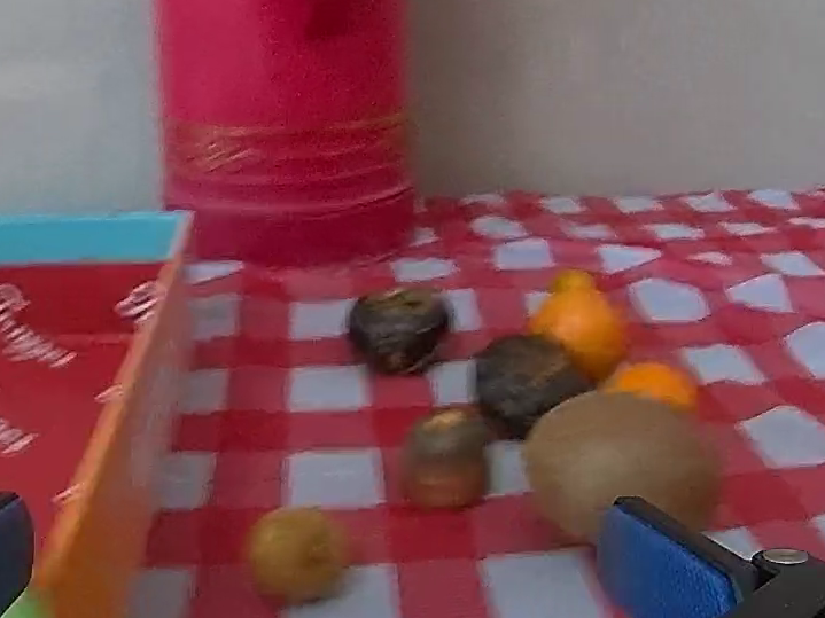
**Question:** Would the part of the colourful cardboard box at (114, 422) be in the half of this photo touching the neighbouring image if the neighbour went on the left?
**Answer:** yes

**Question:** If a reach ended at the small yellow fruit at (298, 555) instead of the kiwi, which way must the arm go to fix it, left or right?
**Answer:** right

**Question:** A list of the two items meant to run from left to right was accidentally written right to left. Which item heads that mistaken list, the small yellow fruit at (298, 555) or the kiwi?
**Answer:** the kiwi

